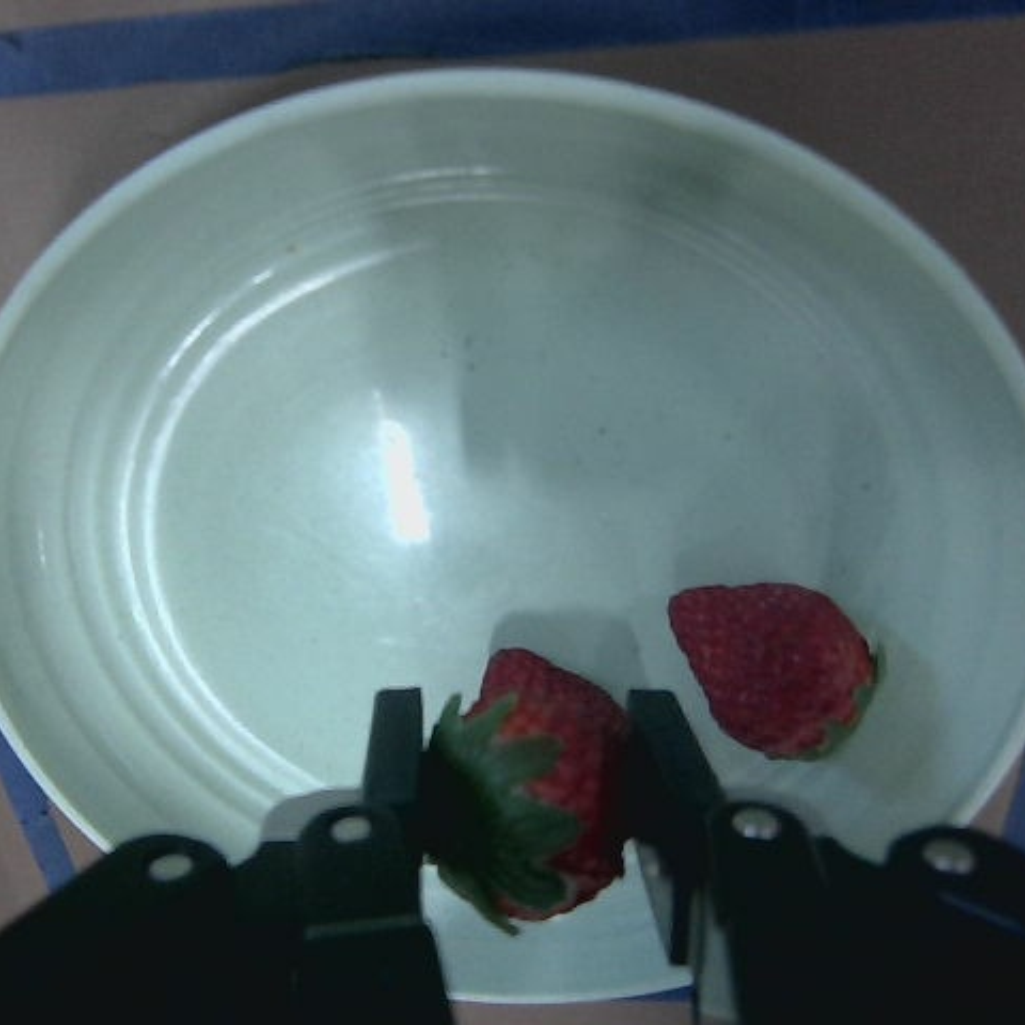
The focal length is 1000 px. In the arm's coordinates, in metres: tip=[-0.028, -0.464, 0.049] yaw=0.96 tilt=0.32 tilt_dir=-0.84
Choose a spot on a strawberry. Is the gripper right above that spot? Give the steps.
Strawberry: pixel (543, 795)
Where the gripper would land: (529, 750)
Gap right in the picture ≈ 0.003 m
Gap up in the picture ≈ 0.017 m (measured in the arm's xy plane; from this camera angle, the point appears below the landing spot)
Picture right, in the arm's axes = (cos(yaw), sin(yaw)) = (cos(0.96), sin(0.96)) = (0.574, 0.819)
Picture up, in the arm's axes = (-sin(yaw), cos(yaw)) = (-0.819, 0.574)
Move = gap right × picture right + gap up × picture up = 0.003 × (0.574, 0.819) + 0.017 × (-0.819, 0.574) = (-0.012, 0.012) m
New position = tip + move = (-0.028, -0.464) + (-0.012, 0.012) = (-0.040, -0.452) m
Length of the move = √((-0.012)² + 0.012²) = 0.017 m
Lined up (within 0.02 m)? 0.017 < 0.02, so yes
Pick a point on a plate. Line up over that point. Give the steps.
Plate: pixel (182, 534)
Where the gripper would land: (529, 750)
Gap right in the picture ≈ -0.068 m
Gap up in the picture ≈ 0.013 m
Picture right, in the arm's axes = (cos(yaw), sin(yaw)) = (cos(0.96), sin(0.96)) = (0.574, 0.819)
Picture up, in the arm's axes = (-sin(yaw), cos(yaw)) = (-0.819, 0.574)
Move = gap right × picture right + gap up × picture up = -0.068 × (0.574, 0.819) + 0.013 × (-0.819, 0.574) = (-0.050, -0.048) m
New position = tip + move = (-0.028, -0.464) + (-0.050, -0.048) = (-0.078, -0.512) m
Length of the move = √((-0.050)² + (-0.048)²) = 0.069 m
Already lined up (within 0.02 m)? 0.069 ≥ 0.02, so no
